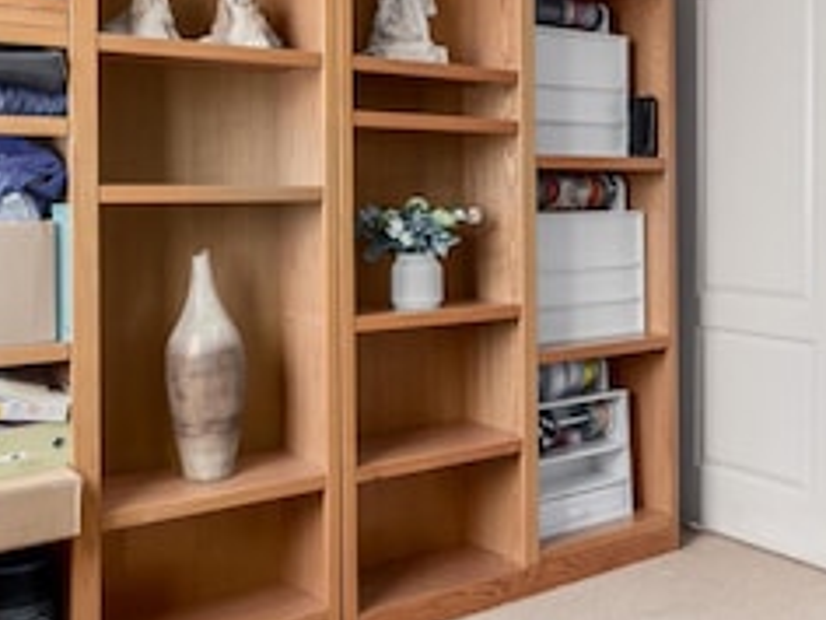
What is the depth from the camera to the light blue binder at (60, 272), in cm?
230.7
